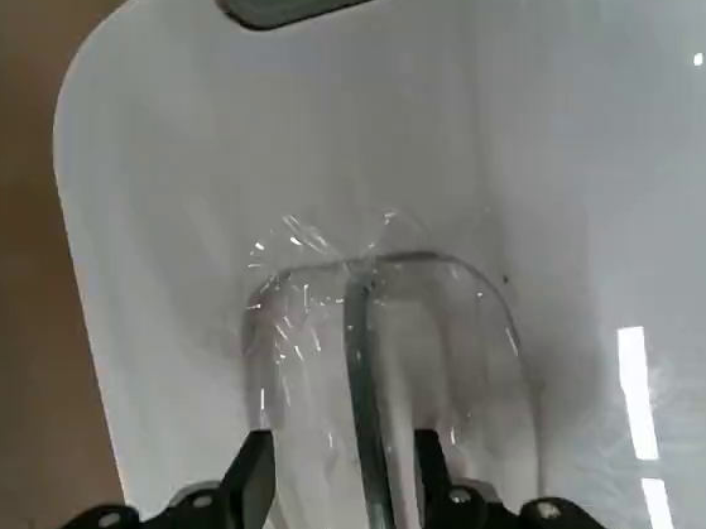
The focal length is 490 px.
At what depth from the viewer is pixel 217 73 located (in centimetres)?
18.3

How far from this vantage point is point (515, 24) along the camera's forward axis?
0.470ft

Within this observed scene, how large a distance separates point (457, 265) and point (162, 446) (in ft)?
0.493

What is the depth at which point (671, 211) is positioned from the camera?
13.2 centimetres

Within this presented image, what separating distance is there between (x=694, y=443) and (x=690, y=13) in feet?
0.389

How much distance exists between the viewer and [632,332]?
13.8 cm

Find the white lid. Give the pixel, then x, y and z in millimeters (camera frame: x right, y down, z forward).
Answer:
[183,251], at (-68, -5, 199)

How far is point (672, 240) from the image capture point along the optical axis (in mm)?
133

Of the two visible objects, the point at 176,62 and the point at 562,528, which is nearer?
the point at 562,528

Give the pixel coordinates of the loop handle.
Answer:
[369,428]

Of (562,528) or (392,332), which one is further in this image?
(392,332)

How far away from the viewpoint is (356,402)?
0.177 metres

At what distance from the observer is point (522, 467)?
151 mm

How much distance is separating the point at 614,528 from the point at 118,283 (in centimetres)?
21.0

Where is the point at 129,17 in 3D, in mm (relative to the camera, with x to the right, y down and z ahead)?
(-87, -96, 195)

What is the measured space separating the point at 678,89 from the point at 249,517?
0.157 meters

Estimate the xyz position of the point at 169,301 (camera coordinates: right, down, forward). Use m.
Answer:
(-0.076, 0.015, 0.205)

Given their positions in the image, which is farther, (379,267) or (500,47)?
(379,267)

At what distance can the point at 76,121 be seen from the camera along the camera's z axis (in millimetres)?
213
